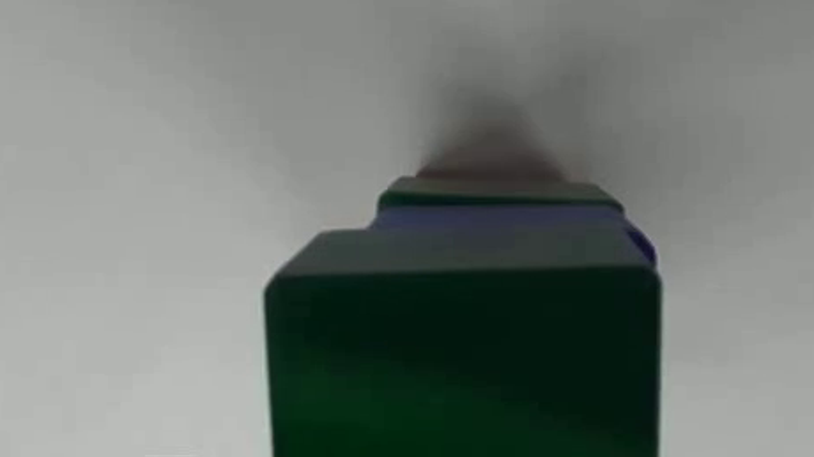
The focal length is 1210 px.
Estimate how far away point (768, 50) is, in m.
0.33
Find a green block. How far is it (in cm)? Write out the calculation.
Location: (455, 339)
Endpoints: (273, 431), (657, 431)
Size in the image = 657 - 273 = 384 px
Real size ≈ 4.8 cm
Depth = focal length * real size / size in the image = 1210 * 4.8 / 384 = 15.1 cm
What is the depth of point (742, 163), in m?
0.33
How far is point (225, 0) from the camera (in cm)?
34.5
